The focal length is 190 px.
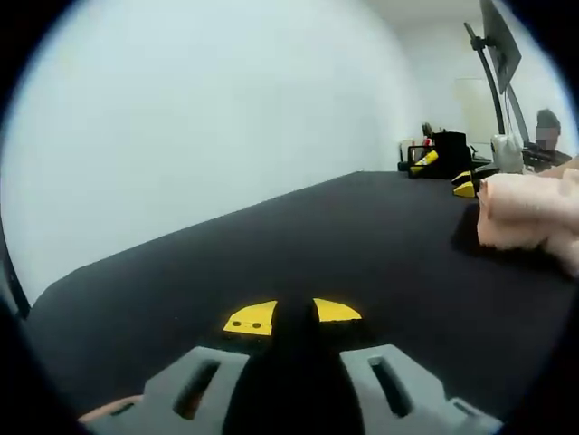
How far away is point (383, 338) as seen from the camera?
0.08 metres

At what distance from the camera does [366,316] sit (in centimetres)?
9.7

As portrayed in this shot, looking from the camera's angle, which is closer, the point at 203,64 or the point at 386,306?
the point at 386,306

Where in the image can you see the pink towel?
(527, 214)

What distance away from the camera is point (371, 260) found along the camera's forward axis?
0.506ft

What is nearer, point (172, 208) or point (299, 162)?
point (172, 208)

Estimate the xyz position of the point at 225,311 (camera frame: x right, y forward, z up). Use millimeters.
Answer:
(-50, 123, -67)

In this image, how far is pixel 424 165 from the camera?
47.5cm

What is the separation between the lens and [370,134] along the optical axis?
0.86 metres

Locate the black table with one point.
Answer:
(271, 245)

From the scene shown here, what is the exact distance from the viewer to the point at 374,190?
0.40 metres

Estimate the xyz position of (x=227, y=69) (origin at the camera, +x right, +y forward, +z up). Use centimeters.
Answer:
(-18.1, 38.4, 40.6)

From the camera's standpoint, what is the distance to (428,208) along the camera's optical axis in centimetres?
23.8

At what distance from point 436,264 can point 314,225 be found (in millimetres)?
171

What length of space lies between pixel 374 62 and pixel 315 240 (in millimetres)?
1323

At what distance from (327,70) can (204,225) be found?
750 mm

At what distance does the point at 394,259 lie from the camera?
5.72 inches

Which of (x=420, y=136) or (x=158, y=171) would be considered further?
(x=420, y=136)

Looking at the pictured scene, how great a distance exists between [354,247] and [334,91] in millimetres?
735

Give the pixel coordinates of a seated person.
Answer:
(547,131)
